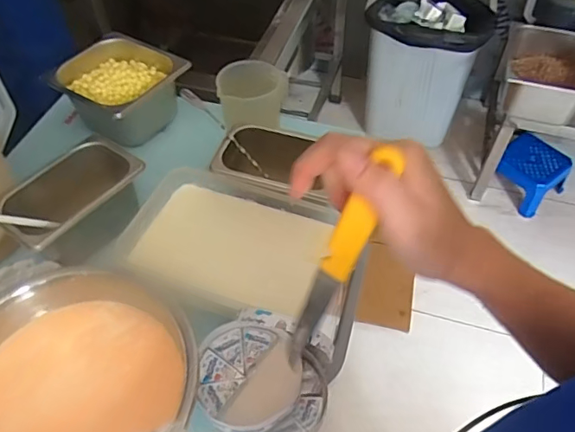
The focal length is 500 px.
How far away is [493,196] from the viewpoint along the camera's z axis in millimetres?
1726

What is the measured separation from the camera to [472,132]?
1.845 m

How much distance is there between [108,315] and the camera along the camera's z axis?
0.552 m

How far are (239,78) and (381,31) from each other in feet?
3.282

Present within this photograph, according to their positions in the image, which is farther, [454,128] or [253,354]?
[454,128]

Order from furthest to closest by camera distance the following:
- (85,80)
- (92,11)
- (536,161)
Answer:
(536,161) > (92,11) > (85,80)

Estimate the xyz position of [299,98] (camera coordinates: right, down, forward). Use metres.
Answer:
(0.051, -0.496, 2.084)

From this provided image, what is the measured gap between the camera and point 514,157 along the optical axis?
168.5 cm

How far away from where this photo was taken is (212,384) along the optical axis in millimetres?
508

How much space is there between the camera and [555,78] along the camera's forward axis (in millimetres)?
1480

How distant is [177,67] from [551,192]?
1.424 metres

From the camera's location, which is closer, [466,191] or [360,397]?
[360,397]

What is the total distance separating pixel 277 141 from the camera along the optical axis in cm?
68.0

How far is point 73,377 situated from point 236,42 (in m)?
1.186

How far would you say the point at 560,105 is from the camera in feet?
4.643

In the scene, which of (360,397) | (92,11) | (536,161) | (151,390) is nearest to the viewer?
(151,390)

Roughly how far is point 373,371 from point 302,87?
1185mm

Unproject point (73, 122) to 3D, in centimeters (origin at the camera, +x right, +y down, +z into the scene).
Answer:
(-35.9, -15.7, 83.8)

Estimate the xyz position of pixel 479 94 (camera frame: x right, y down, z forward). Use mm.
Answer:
(798, -503, 2038)

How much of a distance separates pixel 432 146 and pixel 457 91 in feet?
0.870

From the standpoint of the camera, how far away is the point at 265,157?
0.683 m

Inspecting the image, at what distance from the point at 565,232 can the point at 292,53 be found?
110.2 centimetres

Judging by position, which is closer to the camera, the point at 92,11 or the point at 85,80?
the point at 85,80
